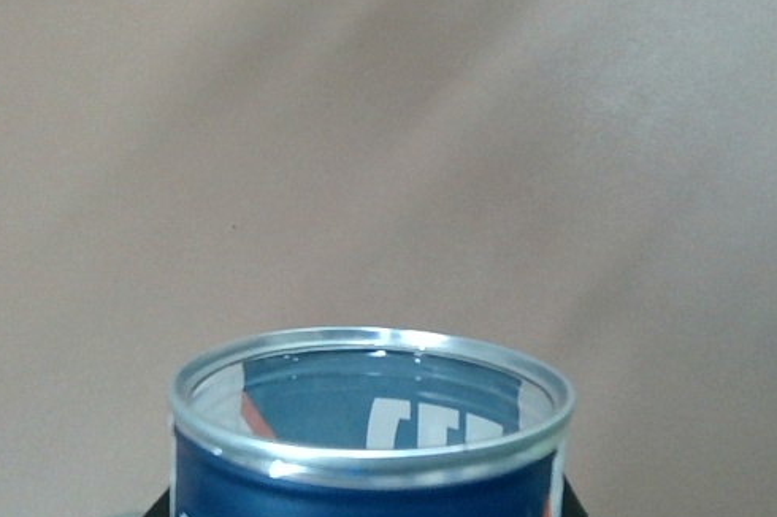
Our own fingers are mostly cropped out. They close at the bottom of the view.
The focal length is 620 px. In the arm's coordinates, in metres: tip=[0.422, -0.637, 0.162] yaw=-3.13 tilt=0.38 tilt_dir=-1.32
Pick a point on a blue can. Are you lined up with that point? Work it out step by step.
Blue can: at (367, 513)
Spot straight below the gripper: (378, 497)
Error right in the picture ≈ 0.011 m
Error up in the picture ≈ 0.005 m (measured in the arm's xy plane; from this camera angle, the point appears below the landing spot)
Picture right, in the arm's axes = (cos(yaw), sin(yaw)) = (cos(-3.13), sin(-3.13)) = (-1.000, -0.012)
Picture up, in the arm's axes = (-sin(yaw), cos(yaw)) = (0.012, -1.000)
Move = error right × picture right + error up × picture up = 0.011 × (-1.000, -0.012) + 0.005 × (0.012, -1.000) = (-0.011, -0.005) m
Goal = tip + move = (0.422, -0.637) + (-0.011, -0.005) = (0.411, -0.642) m
Distance to move = √((-0.011)² + (-0.005)²) = 0.012 m
Lined up (within 0.02 m)? 0.012 < 0.02, so yes
